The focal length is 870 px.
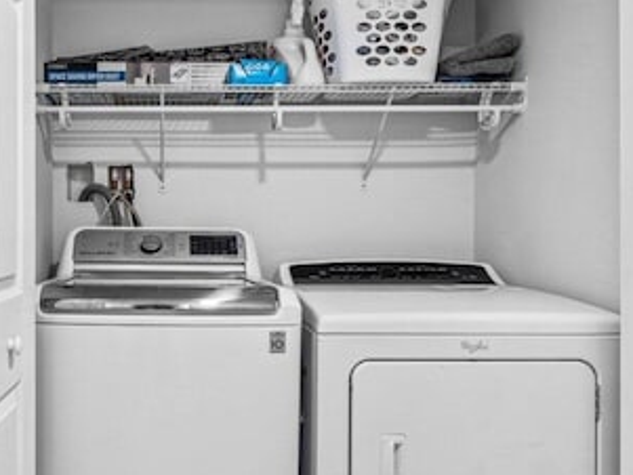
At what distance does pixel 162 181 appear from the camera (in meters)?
2.85

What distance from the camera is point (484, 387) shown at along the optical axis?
206 cm

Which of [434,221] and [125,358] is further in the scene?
[434,221]

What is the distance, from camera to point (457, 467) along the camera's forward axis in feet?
6.75

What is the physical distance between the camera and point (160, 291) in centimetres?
207

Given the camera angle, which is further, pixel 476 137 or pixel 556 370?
pixel 476 137

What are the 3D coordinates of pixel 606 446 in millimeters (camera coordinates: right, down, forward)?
(672, 489, 2085)

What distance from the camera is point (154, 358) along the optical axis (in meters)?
2.01

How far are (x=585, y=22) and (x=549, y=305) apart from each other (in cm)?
75

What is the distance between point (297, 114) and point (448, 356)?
1.16 meters

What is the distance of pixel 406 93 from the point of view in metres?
2.61

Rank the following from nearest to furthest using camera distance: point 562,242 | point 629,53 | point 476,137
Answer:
point 629,53, point 562,242, point 476,137

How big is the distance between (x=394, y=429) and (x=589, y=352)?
49cm

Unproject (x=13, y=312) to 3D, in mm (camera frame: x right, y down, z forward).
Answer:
(-603, 148, 1687)

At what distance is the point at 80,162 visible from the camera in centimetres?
281

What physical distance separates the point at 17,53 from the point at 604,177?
56.8 inches

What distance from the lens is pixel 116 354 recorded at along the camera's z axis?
2008 mm

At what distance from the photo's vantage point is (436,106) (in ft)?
9.18

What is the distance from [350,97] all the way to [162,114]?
0.58 metres

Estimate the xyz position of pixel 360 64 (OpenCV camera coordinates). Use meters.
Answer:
(0.12, -0.49, 2.51)

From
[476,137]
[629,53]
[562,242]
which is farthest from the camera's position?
[476,137]

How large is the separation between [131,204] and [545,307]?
1.33 metres
